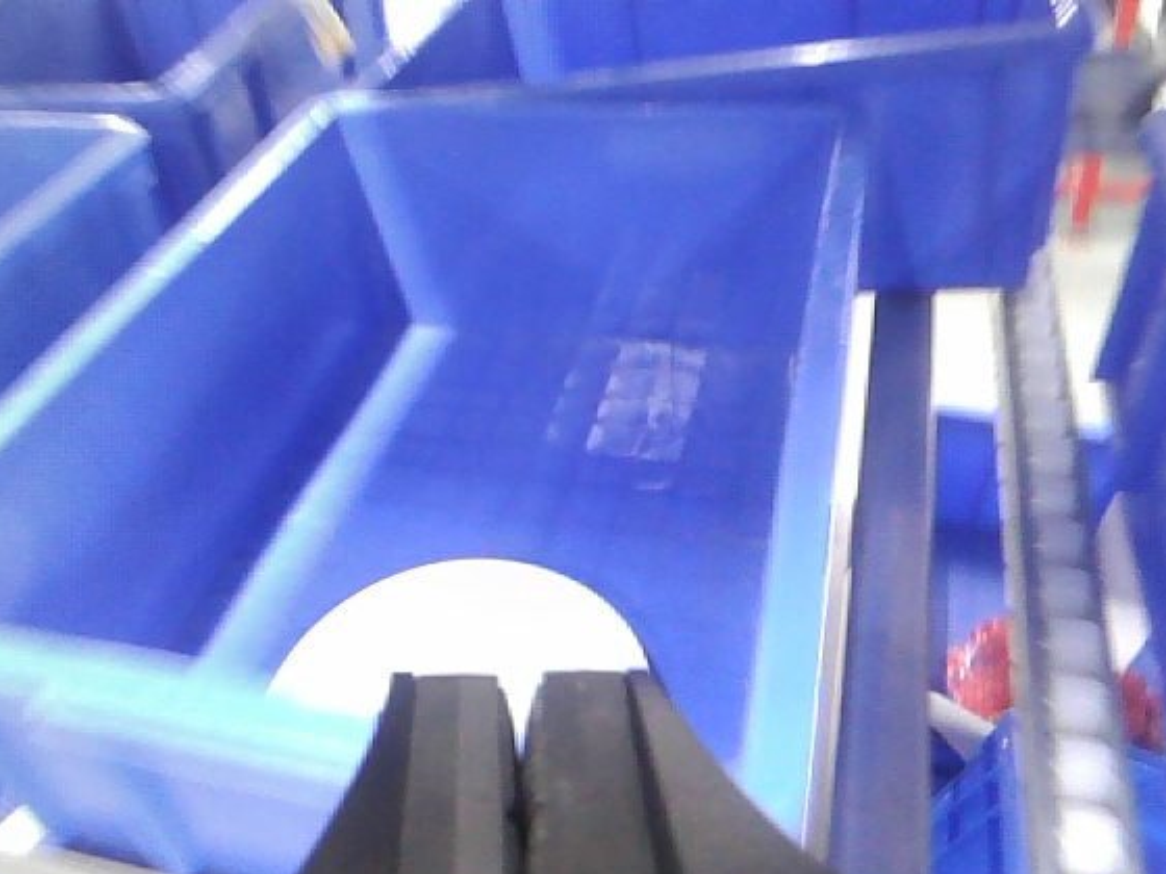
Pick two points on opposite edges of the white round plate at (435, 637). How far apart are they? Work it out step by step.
Physical size: about 17.6 cm
Edges: (310, 626), (644, 656)
Size in pixels = sqrt((644 - 310)^2 + (656 - 626)^2) = 335 px
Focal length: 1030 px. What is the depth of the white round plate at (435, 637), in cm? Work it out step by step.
Depth = focal length * physical size / size in pixels = 1030 * 17.6 / 335 = 54.1 cm
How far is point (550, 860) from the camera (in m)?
0.087
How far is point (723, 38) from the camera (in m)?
0.946
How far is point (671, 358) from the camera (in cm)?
72.9
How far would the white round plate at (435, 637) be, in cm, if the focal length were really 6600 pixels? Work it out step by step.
Depth = focal length * physical size / size in pixels = 6600 * 17.6 / 335 = 346.7 cm
